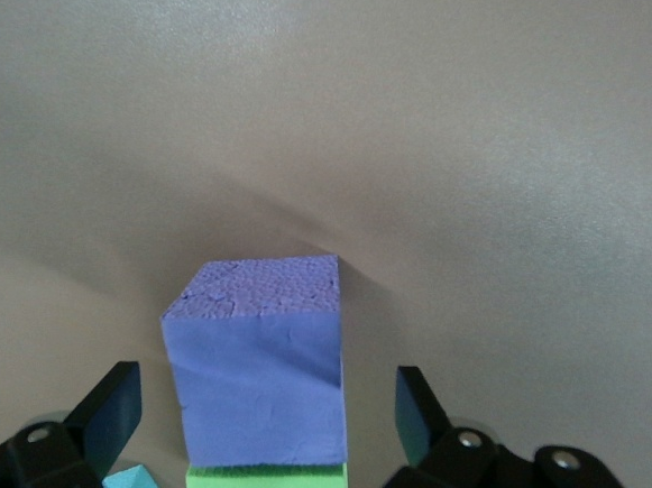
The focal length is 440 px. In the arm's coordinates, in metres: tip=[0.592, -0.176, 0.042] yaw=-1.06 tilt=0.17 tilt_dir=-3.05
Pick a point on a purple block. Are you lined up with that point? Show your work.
Purple block: pixel (258, 365)
Spot straight below the gripper: (269, 387)
Offset right in the image ≈ -0.002 m
Offset up in the image ≈ 0.017 m
Image right, in the arm's axes = (cos(yaw), sin(yaw)) = (cos(-1.06), sin(-1.06)) = (0.489, -0.872)
Image up, in the arm's axes = (-sin(yaw), cos(yaw)) = (0.872, 0.489)
Move = offset right × image right + offset up × image up = -0.002 × (0.489, -0.872) + 0.017 × (0.872, 0.489) = (0.014, 0.010) m
Goal = tip + move = (0.592, -0.176) + (0.014, 0.010) = (0.606, -0.166) m
Distance to move = √(0.014² + 0.010²) = 0.017 m
Lined up (within 0.02 m)? 0.017 < 0.02, so yes
